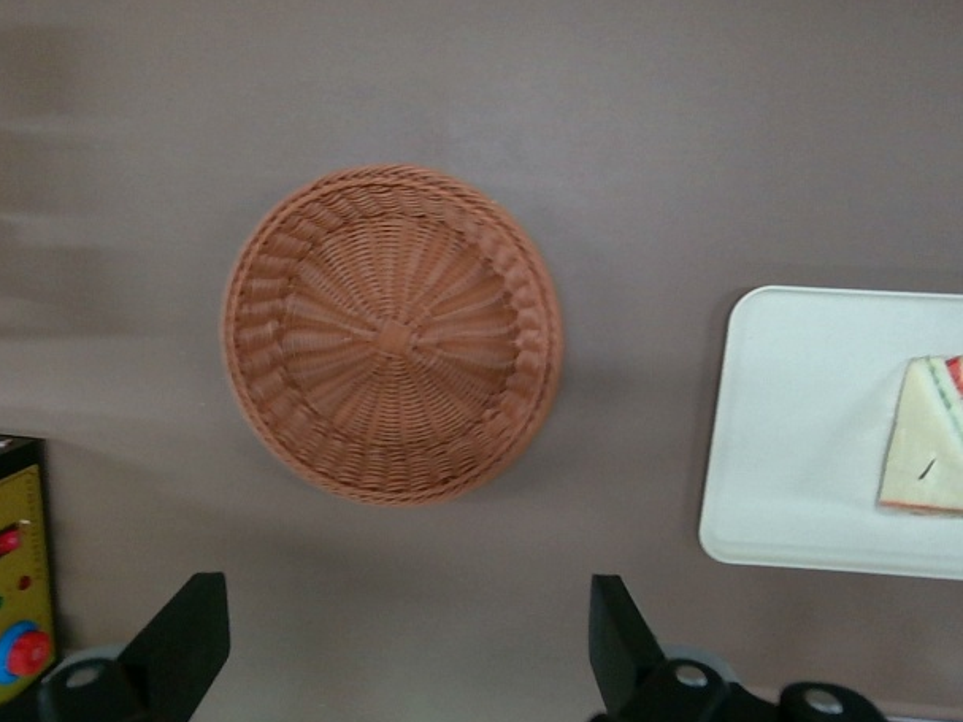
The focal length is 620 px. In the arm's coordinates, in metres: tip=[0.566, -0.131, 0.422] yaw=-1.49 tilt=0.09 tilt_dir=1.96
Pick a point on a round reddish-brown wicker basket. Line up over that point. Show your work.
Round reddish-brown wicker basket: at (394, 318)
Going straight down, the gripper lands at: (482, 357)
Error right in the picture ~ -0.079 m
Error up in the picture ~ 0.036 m
Picture right, in the arm's axes = (cos(yaw), sin(yaw)) = (cos(-1.49), sin(-1.49)) = (0.081, -0.997)
Picture up, in the arm's axes = (-sin(yaw), cos(yaw)) = (0.997, 0.081)
Move = error right * picture right + error up * picture up = -0.079 * (0.081, -0.997) + 0.036 * (0.997, 0.081) = (0.029, 0.082) m
Target = tip + move = (0.566, -0.131) + (0.029, 0.082) = (0.595, -0.049) m
Distance to move = sqrt(0.029**2 + 0.082**2) = 0.087 m
Lined up before moving (within 0.02 m)? 0.087 >= 0.02, so no
